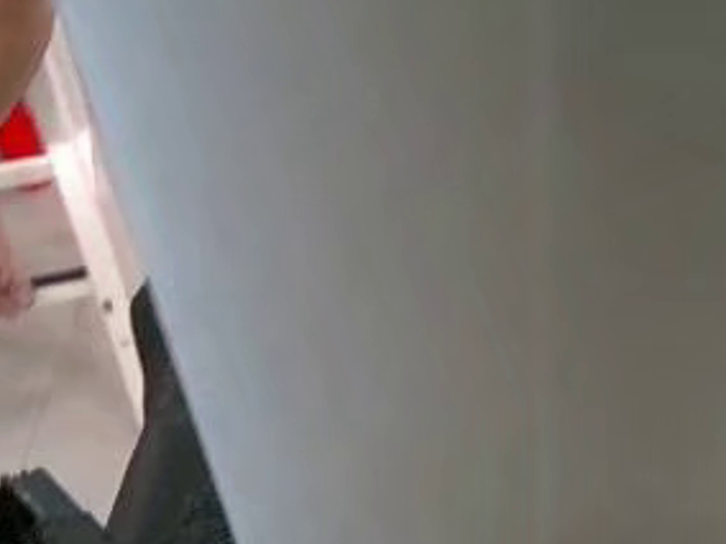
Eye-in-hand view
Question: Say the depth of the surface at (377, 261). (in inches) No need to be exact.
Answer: 2 in.

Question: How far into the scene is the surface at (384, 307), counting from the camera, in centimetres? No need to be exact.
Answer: 5 cm.

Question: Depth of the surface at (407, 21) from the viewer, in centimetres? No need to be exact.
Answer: 4 cm.

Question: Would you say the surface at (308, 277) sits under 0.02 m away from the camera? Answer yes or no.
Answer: No.

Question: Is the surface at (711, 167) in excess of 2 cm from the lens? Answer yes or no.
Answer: Yes.

